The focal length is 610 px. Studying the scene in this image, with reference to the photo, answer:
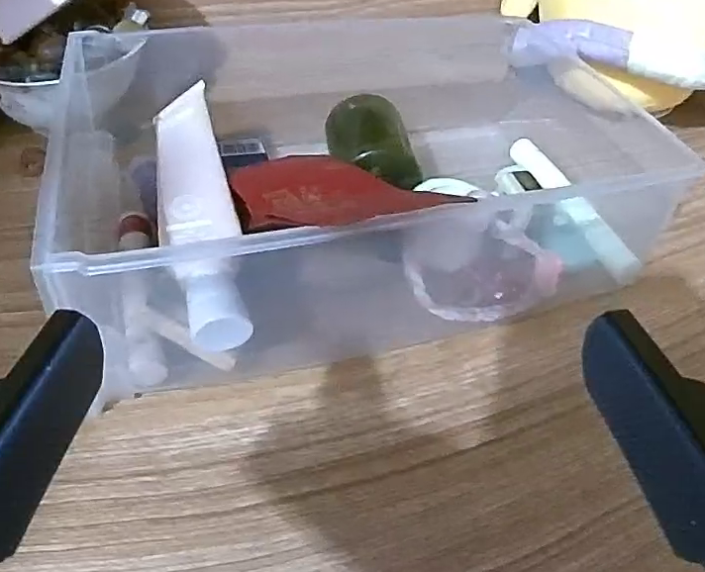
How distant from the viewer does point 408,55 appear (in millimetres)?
319

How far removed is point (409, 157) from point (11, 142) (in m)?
0.23

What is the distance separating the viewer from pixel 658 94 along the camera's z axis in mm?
345

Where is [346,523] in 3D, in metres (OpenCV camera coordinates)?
(-0.002, 0.080, 0.193)

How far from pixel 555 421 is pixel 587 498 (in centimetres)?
3.5

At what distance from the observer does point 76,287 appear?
160 millimetres

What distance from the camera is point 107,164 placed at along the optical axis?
0.935ft

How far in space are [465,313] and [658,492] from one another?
16.1 cm

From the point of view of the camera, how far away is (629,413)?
0.10 metres

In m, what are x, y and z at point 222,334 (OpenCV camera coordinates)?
(-0.043, 0.017, 0.199)

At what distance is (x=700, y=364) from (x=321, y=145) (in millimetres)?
234

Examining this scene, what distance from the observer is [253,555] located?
0.592 ft

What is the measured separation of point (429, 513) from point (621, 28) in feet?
0.97

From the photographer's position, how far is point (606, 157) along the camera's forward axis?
0.29 metres

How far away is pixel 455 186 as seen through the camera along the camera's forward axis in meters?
0.28

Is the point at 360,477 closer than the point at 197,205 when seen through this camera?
Yes

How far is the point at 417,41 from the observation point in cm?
31.4

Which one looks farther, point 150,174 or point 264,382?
point 150,174

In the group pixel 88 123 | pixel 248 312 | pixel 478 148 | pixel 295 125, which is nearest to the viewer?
pixel 248 312

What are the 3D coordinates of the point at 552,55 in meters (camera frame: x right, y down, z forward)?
(0.112, -0.124, 0.307)

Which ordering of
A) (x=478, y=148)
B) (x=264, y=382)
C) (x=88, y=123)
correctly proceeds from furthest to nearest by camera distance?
(x=478, y=148) → (x=88, y=123) → (x=264, y=382)

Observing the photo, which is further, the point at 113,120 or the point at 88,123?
the point at 113,120

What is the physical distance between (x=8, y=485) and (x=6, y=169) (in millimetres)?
280
